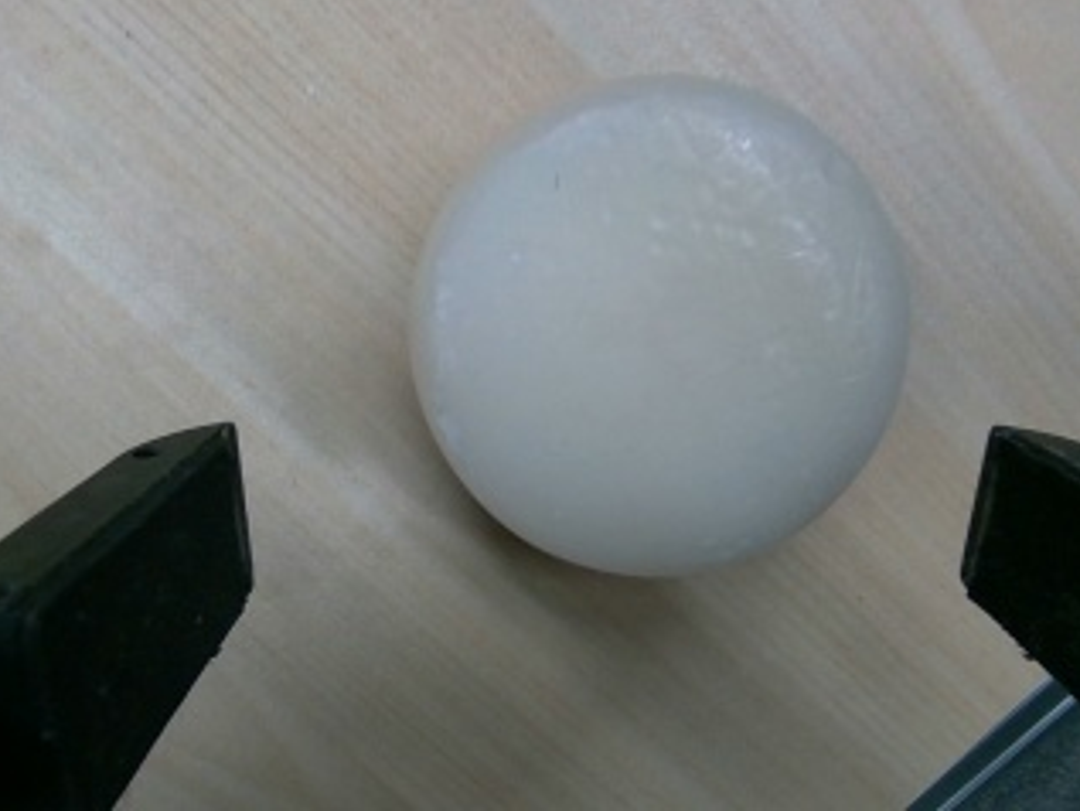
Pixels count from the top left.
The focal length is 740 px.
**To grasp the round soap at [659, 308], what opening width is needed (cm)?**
roughly 6.4 cm

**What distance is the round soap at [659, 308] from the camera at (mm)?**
I'd say 90 mm.

